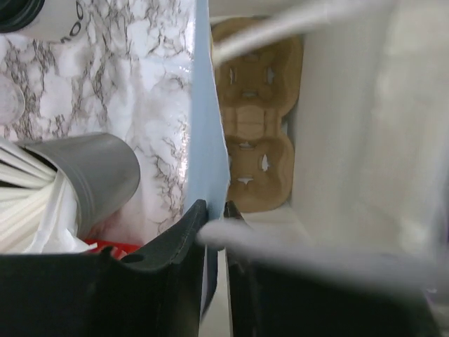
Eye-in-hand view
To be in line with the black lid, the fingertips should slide 16.8 cm left.
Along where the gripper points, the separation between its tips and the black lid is 16.6 cm.
